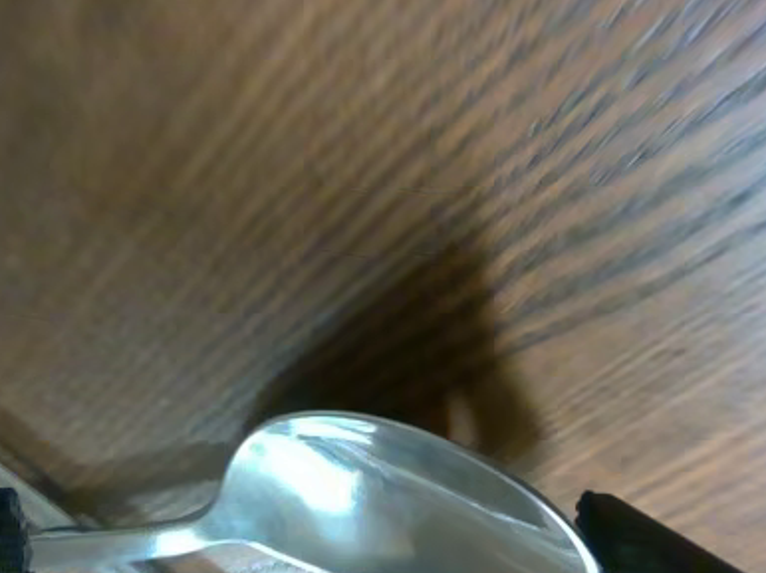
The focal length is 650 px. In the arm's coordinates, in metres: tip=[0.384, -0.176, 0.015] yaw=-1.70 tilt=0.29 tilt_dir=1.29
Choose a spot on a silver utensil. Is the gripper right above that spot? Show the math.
Silver utensil: at (354, 496)
Spot straight below the gripper: (317, 476)
Gap right in the image ≈ 0.006 m
Gap up in the image ≈ -0.002 m
Image right, in the arm's axes = (cos(yaw), sin(yaw)) = (cos(-1.70), sin(-1.70)) = (-0.129, -0.992)
Image up, in the arm's axes = (-sin(yaw), cos(yaw)) = (0.992, -0.129)
Move = gap right · image right + gap up · image up = 0.006 · (-0.129, -0.992) + (-0.002) · (0.992, -0.129) = (-0.003, -0.006) m
Target = tip + move = (0.384, -0.176) + (-0.003, -0.006) = (0.381, -0.182) m
Length of the move = √((-0.003)² + (-0.006)²) = 0.007 m
Lined up (within 0.02 m)? 0.007 < 0.02, so yes
